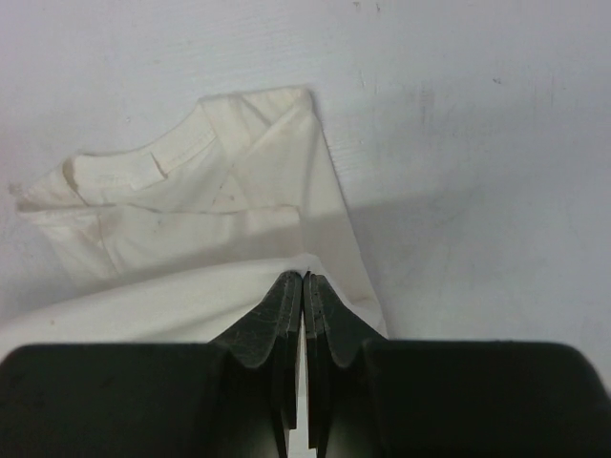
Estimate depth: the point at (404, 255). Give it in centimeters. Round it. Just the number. 31
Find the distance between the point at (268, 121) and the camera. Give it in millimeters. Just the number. 307
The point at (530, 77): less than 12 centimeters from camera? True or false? false
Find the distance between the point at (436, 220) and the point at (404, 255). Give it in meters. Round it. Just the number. 0.04
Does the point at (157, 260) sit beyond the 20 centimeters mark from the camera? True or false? true
